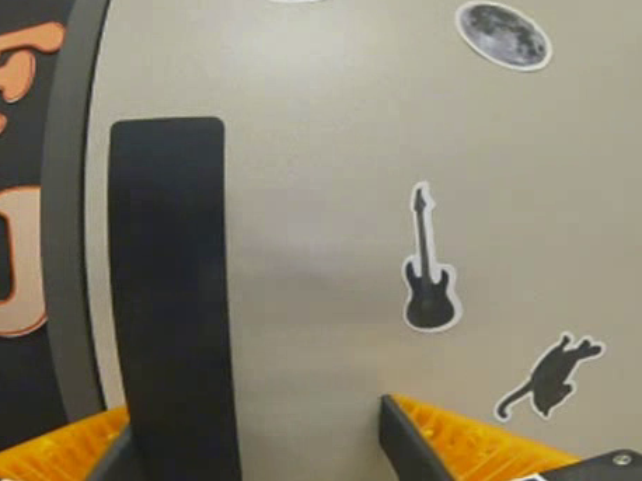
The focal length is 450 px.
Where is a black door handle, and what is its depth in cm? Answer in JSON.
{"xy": [167, 300], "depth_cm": 12.0}
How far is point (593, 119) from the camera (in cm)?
17.2
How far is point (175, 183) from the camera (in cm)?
12.2
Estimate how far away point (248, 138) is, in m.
0.16
